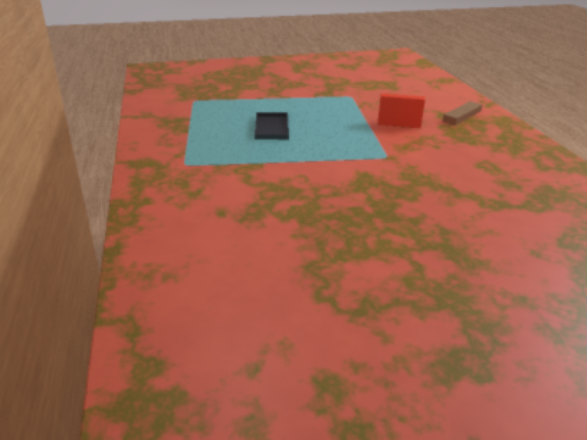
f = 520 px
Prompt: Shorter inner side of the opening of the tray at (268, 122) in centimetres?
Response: 6.3

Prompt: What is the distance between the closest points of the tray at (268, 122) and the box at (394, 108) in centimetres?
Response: 19.1

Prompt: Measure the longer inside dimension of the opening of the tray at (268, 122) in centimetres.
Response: 11.0

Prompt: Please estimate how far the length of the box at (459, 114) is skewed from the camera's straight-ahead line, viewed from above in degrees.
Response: 43

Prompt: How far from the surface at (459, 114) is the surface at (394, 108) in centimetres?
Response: 15.1

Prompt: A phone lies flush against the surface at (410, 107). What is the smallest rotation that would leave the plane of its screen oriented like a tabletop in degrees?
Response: 90

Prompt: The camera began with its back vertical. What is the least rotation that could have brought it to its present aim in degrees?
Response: 34

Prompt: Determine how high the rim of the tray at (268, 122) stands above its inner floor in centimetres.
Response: 1.0

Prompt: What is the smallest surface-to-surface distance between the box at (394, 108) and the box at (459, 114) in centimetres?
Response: 5.6

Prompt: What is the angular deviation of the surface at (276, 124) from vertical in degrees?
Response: 89

